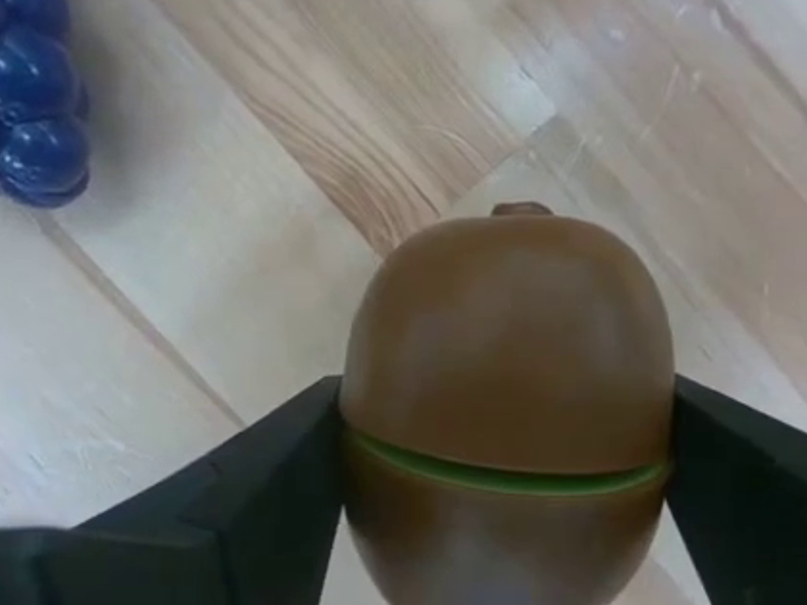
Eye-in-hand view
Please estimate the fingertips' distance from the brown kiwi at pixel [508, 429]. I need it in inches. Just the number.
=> 1.2
